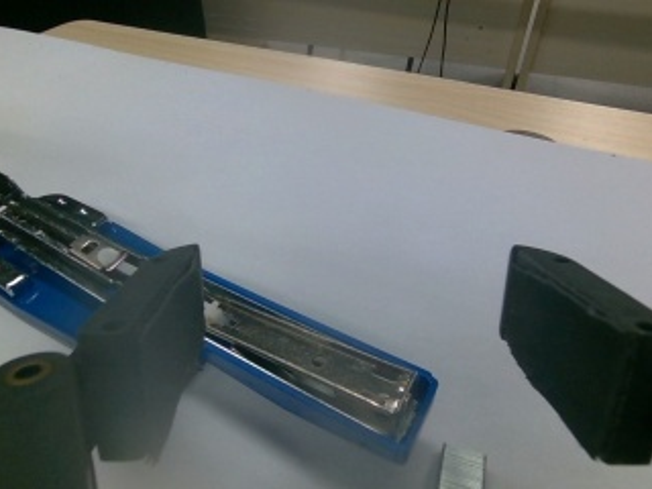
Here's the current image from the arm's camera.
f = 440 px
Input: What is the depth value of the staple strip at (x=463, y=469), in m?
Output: about 0.138 m
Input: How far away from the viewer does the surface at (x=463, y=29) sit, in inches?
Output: about 49.9 in
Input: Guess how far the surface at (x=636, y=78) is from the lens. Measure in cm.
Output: about 119.3 cm
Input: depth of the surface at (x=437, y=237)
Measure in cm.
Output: about 21.3 cm
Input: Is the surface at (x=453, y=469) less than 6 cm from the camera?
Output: no
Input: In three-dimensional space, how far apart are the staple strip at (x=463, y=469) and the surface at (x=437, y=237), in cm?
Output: about 10.5 cm
